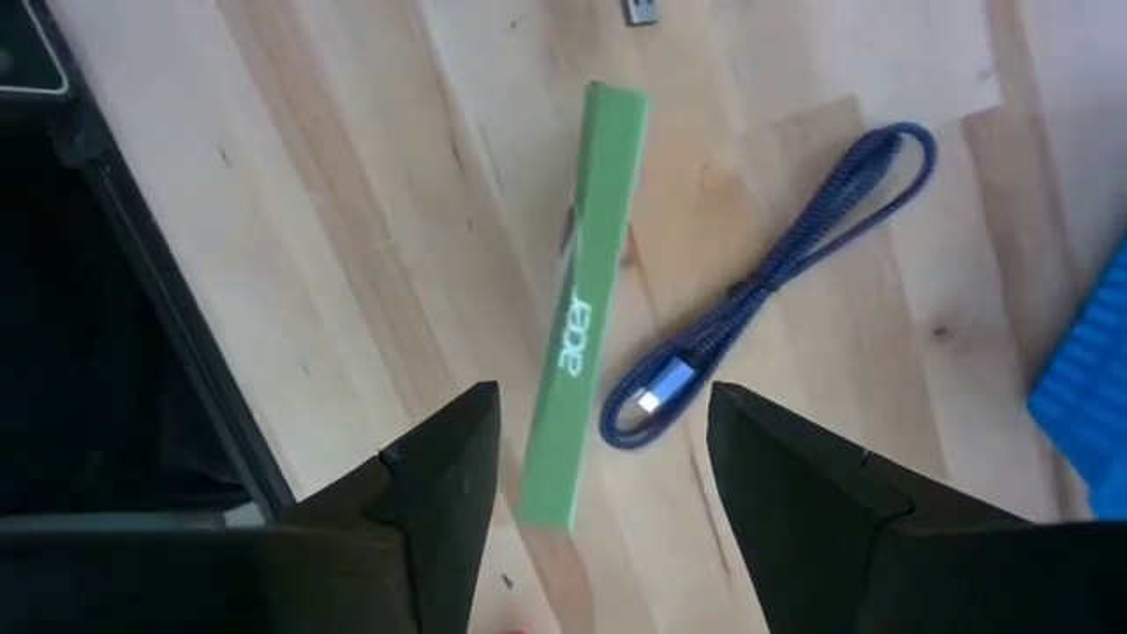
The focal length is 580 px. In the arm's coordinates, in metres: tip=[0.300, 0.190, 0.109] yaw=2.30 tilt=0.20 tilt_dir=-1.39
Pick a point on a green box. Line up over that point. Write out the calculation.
Green box: pixel (585, 309)
Spot straight below the gripper: (639, 288)
Offset right in the picture ≈ -0.011 m
Offset up in the picture ≈ 0.012 m (measured parallel to the ground, though from here the point appears below the landing spot)
Picture right, in the arm's axes = (cos(yaw), sin(yaw)) = (cos(2.30), sin(2.30)) = (-0.666, 0.746)
Picture up, in the arm's axes = (-sin(yaw), cos(yaw)) = (-0.746, -0.666)
Move = offset right × picture right + offset up × picture up = -0.011 × (-0.666, 0.746) + 0.012 × (-0.746, -0.666) = (-0.002, -0.016) m
Goal = tip + move = (0.300, 0.190) + (-0.002, -0.016) = (0.298, 0.174) m
Distance to move = √((-0.002)² + (-0.016)²) = 0.016 m
Lined up to begin with (within 0.02 m)? 0.016 < 0.02, so yes
